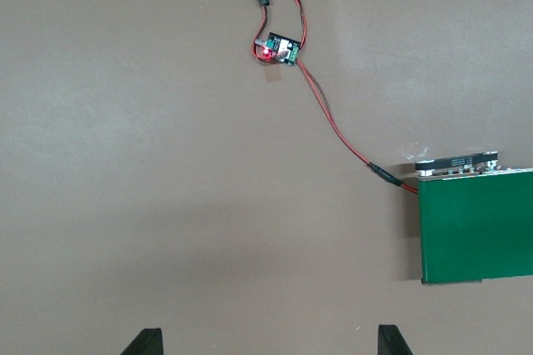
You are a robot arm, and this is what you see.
How long do you think the small circuit board seen at [283, 49] is in millimetres? Roughly is fine.
49 mm.

So how far away from us is the small circuit board seen at [283, 49] in this picture in millimetres? Roughly is fine.
529 mm.

The small circuit board seen at [283, 49]: how wide in millimetres? Roughly is fine.
33 mm.

